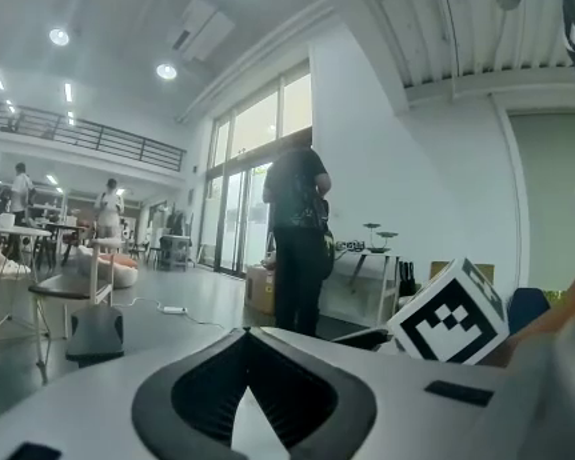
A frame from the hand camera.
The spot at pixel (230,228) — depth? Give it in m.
about 4.33 m
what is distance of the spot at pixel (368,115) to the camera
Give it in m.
about 2.41 m
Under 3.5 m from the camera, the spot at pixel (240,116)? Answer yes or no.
no
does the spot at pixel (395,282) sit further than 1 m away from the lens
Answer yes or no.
yes
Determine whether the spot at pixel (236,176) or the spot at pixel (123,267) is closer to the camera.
the spot at pixel (123,267)
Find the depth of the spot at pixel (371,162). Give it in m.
about 2.37 m
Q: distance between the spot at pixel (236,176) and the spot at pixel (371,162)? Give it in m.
about 2.97 m
